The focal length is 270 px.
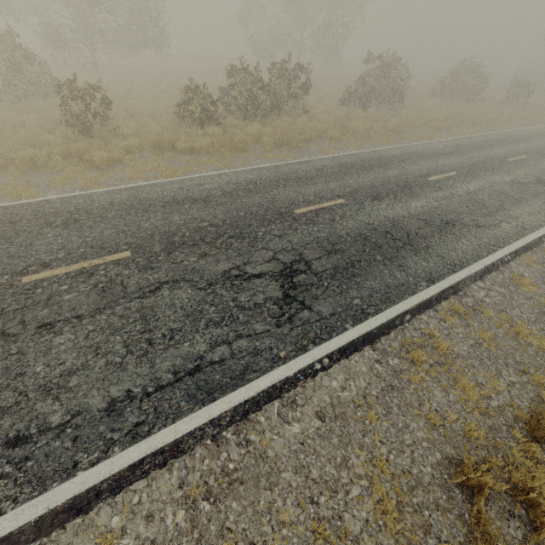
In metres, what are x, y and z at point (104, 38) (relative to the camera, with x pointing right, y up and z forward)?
(-13.44, 18.68, 21.78)

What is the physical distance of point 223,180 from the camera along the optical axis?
8.69 meters

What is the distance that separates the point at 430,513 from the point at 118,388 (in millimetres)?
3921

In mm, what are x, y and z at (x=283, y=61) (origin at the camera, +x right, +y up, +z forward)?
(665, 12200, 15773)

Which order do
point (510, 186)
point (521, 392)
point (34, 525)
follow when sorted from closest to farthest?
point (34, 525) < point (521, 392) < point (510, 186)

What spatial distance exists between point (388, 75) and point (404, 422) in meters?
25.2

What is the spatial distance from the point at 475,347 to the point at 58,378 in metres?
6.40

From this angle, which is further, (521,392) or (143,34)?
(143,34)

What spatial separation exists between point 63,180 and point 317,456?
10045 mm

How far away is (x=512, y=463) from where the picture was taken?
3.38 meters

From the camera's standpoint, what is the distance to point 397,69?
778 inches

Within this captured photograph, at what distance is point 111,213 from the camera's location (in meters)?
6.70

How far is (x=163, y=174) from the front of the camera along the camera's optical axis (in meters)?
9.05

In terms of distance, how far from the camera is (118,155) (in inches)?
379

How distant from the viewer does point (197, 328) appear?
14.1 feet

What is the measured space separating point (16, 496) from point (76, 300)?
2.63 metres

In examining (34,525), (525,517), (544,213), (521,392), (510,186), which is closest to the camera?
(34,525)

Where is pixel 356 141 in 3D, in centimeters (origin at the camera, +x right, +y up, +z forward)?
(431, 672, 1400)

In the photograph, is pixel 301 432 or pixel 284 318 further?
pixel 284 318

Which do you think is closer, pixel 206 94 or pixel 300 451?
pixel 300 451

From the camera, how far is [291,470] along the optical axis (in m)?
3.17

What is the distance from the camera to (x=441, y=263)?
20.1 feet
